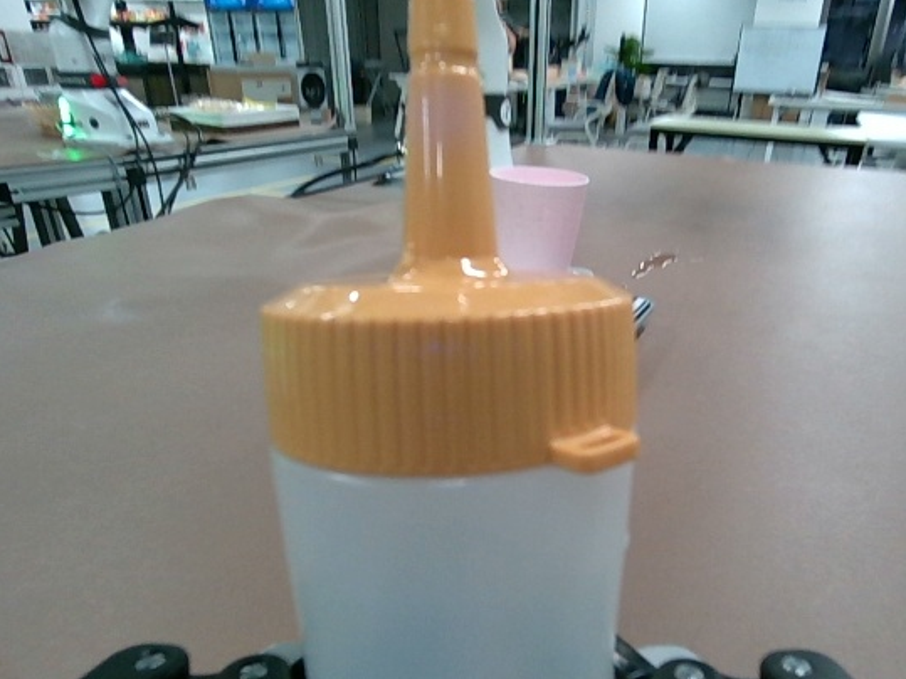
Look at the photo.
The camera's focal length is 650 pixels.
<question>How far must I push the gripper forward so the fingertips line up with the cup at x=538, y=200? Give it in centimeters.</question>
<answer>32 cm</answer>
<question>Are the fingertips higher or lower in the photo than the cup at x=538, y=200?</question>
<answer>lower</answer>
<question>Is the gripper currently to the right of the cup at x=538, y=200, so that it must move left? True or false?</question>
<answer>false</answer>
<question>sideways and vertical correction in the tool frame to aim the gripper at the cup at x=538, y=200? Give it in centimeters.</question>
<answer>2 cm to the right; 15 cm up</answer>
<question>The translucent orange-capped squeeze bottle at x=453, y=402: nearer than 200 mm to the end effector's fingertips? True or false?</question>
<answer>true</answer>
